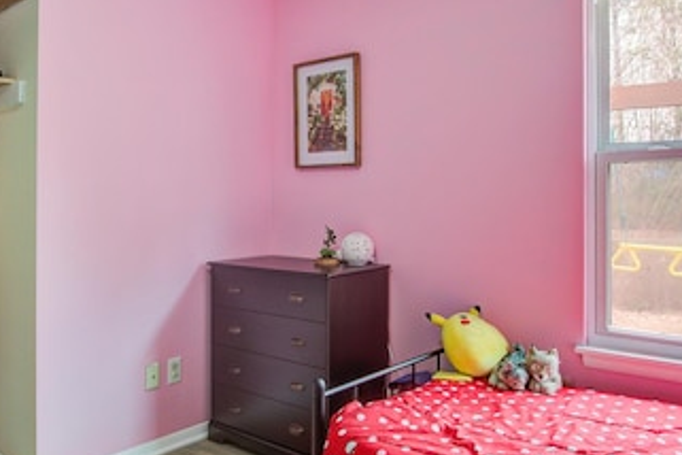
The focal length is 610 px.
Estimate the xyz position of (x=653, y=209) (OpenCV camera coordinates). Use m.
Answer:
(1.16, -0.08, 2.51)

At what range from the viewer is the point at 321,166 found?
332 centimetres

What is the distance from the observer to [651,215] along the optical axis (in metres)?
2.52

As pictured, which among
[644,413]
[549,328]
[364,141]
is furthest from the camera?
[364,141]

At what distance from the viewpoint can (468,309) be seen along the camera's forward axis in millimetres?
2832

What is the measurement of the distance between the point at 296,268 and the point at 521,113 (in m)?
1.20

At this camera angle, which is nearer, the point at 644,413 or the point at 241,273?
the point at 644,413

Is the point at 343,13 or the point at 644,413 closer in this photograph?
the point at 644,413

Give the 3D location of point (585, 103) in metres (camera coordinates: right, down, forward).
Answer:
(0.94, -0.50, 2.54)

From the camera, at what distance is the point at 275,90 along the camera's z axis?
352 centimetres

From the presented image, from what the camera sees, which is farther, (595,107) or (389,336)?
(389,336)

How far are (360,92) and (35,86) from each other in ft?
5.13

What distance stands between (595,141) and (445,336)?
99 cm

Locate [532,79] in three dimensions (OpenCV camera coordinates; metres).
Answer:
(0.77, -0.62, 2.63)

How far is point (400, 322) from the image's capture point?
307cm

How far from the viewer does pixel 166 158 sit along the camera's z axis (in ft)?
9.70

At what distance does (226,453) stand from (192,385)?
1.24 feet

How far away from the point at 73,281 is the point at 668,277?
2.39m

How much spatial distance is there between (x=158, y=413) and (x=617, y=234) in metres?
2.21

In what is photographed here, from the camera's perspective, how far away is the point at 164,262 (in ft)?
9.77

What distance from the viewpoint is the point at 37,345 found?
246 cm

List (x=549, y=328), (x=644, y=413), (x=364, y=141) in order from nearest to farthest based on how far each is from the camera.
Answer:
(x=644, y=413)
(x=549, y=328)
(x=364, y=141)

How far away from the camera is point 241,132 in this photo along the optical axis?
11.0 feet
